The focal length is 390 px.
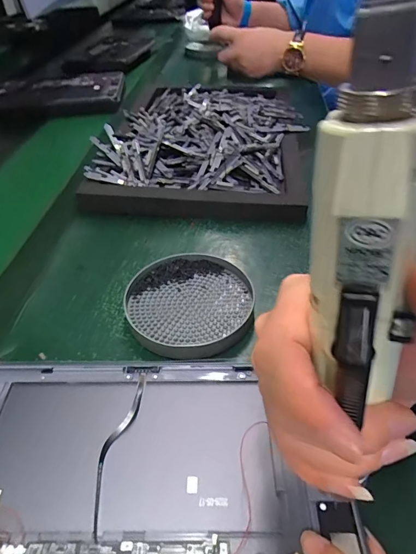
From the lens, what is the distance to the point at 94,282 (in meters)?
0.392

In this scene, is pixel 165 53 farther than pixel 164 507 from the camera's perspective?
Yes

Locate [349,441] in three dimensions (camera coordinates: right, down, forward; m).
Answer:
(0.044, 0.051, 0.120)

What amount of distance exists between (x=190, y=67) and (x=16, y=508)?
0.999 m

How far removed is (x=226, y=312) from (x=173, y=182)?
220mm

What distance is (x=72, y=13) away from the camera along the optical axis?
1275 mm

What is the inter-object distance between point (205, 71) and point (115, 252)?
724 mm

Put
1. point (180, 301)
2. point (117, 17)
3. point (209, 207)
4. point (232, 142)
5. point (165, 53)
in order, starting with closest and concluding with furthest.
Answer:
1. point (180, 301)
2. point (209, 207)
3. point (232, 142)
4. point (165, 53)
5. point (117, 17)

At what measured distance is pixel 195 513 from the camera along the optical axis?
215mm

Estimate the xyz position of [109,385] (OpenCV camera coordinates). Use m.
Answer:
(-0.069, 0.076, 0.274)

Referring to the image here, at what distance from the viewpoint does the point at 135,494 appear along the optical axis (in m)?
0.225

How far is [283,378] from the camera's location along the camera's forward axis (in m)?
0.132

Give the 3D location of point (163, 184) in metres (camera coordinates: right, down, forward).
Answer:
(-0.056, -0.116, 0.489)

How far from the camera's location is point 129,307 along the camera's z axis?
35.1 cm

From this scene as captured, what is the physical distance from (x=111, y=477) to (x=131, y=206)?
0.312 m

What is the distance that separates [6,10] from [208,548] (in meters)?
1.786

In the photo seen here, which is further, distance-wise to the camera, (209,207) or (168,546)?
(209,207)

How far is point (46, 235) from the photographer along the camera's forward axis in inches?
17.37

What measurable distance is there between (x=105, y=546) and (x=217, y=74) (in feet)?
3.269

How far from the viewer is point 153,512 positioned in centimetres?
21.7

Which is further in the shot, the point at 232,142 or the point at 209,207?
the point at 232,142

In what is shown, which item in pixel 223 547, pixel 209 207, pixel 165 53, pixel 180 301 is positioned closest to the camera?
pixel 223 547

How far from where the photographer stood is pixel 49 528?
0.695ft
